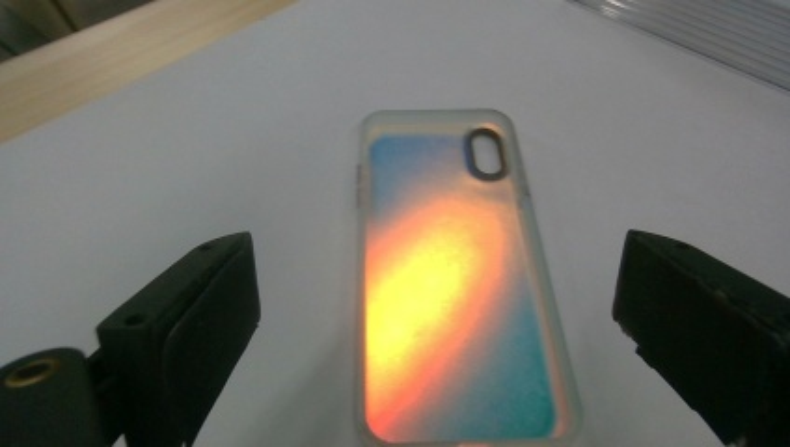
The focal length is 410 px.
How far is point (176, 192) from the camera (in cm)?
18.1
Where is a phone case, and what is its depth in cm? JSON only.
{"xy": [468, 380], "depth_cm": 14.3}
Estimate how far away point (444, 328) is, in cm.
15.3
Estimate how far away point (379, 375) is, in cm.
14.3
